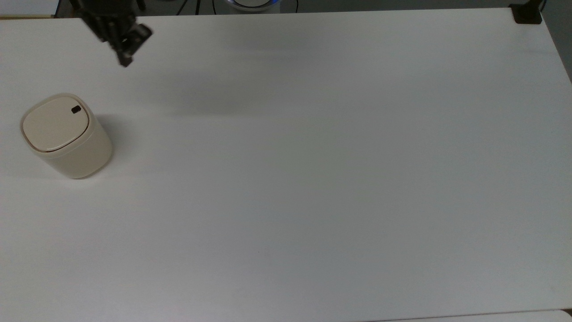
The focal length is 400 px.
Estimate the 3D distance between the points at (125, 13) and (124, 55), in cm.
10.2
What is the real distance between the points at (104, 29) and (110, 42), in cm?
3.1
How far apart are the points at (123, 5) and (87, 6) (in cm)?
4.7
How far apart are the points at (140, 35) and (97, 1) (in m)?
0.074
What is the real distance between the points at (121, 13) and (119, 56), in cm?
11.0
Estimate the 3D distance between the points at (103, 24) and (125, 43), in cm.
4.4
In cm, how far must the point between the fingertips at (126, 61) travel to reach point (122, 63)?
1.0
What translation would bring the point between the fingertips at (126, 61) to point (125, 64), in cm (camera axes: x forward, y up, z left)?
-1.4, -0.7, -0.3
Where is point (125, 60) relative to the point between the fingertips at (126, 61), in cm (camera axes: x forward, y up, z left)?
-1.8, -0.2, -0.5
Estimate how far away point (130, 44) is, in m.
0.624
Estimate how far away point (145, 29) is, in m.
0.609
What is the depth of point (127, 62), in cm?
67.8
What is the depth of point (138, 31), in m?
0.600
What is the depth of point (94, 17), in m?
0.597
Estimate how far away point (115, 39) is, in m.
0.622
